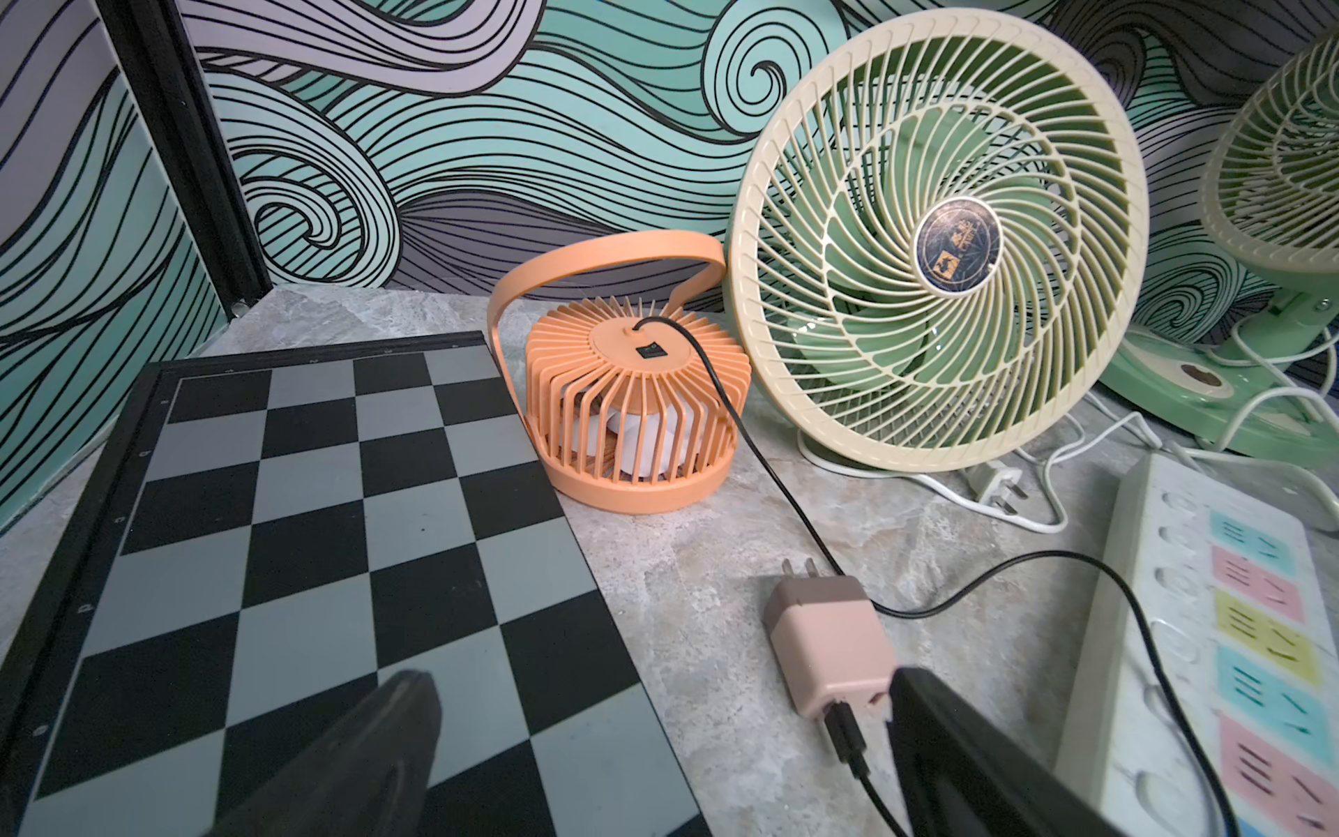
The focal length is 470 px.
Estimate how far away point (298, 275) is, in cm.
42.4
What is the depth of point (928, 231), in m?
0.25
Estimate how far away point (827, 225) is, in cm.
25.0
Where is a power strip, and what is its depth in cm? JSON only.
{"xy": [1211, 556], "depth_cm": 24.6}
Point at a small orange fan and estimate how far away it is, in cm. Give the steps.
Location: (634, 437)
Endpoints: (593, 239), (657, 512)
Size in the image = √((657 - 593)² + (512 - 239)²) = 280 px
Actual size ≈ 12.9 cm
Depth = focal length · actual size / size in the image = 470 · 12.9 / 280 = 21.7 cm
